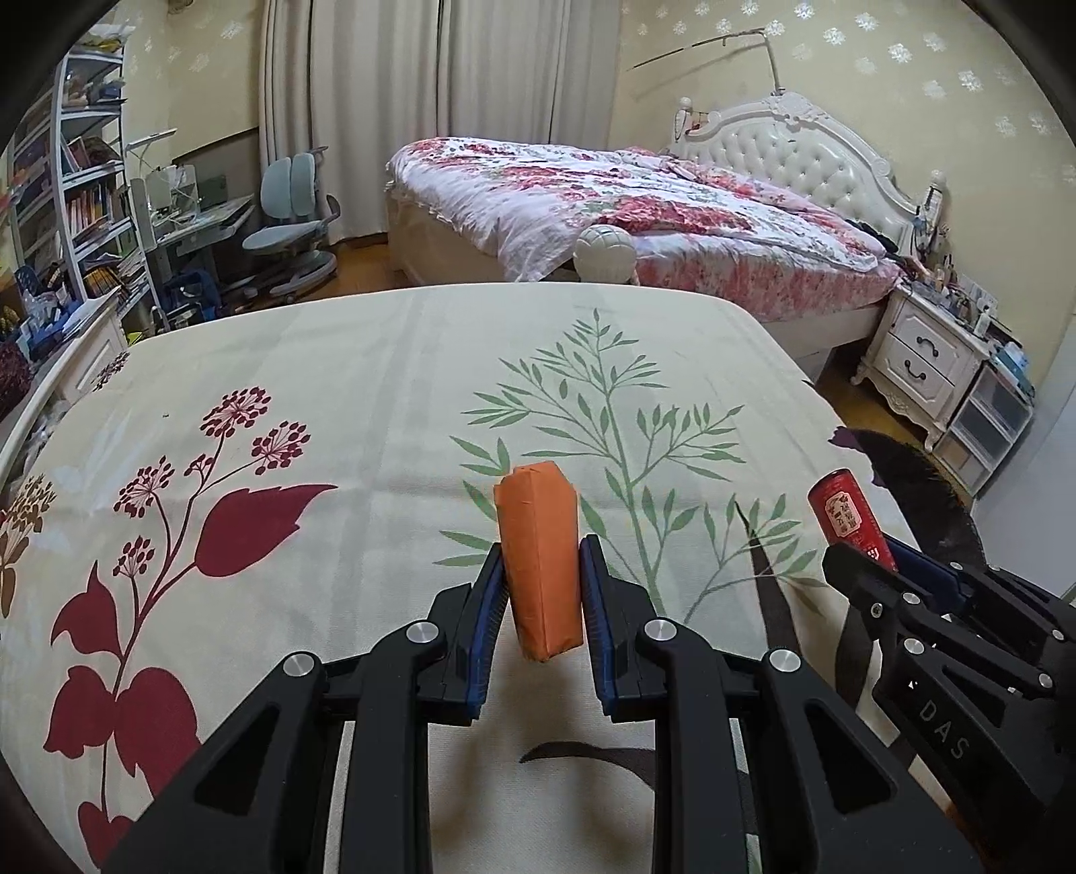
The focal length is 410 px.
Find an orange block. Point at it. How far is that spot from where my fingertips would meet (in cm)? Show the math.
Where the fingertips would meet: at (540, 559), depth ≈ 13.1 cm
Orange block: at (536, 499), depth ≈ 10.3 cm
Forward = object depth − fingertip depth = 10.3 − 13.1 = -2.8 cm
Right of the fingertips ≈ -0.1 cm
Down from the fingertips ≈ -2.3 cm
Distance = √(forward² + right² + down²) = √((-2.8)² + (-0.1)² + (-2.3)²) = 3.6 cm
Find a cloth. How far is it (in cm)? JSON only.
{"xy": [263, 487], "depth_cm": 18.0}
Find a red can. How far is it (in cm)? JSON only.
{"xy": [838, 502], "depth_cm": 13.1}
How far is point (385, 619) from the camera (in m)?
0.142
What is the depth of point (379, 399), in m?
0.235
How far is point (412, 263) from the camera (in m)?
1.677
